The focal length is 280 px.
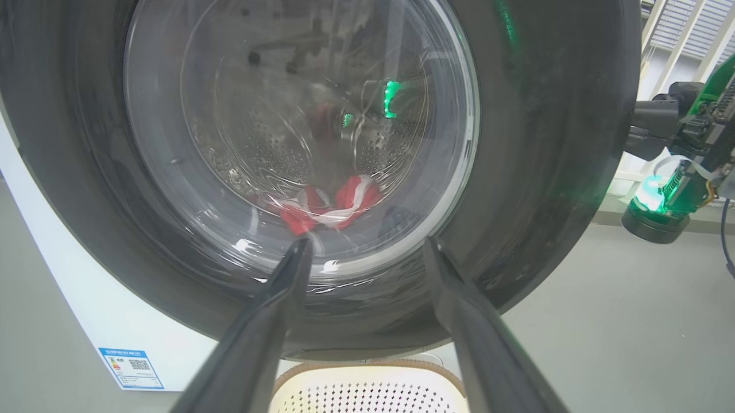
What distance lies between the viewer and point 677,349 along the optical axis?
719mm

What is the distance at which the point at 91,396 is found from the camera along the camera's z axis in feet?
1.503

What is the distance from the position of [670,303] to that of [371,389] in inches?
43.88

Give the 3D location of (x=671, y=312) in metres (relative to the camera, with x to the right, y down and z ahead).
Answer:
(0.983, 0.294, 0.855)

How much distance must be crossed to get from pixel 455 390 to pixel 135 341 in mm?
474

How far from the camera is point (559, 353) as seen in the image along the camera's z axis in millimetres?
669

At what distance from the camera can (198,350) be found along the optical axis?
411mm

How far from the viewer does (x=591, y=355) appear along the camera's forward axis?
676mm

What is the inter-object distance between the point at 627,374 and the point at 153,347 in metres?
0.980

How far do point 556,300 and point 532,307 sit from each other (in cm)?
11.3

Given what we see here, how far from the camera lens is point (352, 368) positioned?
1.418 feet

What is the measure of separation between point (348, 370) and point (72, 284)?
0.388m

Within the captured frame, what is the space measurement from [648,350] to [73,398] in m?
1.283

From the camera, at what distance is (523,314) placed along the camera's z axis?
77.3cm

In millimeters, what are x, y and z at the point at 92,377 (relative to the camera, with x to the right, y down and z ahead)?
(-513, 288, 487)

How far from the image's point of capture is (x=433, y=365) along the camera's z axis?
0.439 meters

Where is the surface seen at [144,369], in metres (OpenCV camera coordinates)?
(-0.355, 0.234, 0.427)

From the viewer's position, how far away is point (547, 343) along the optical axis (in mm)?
693
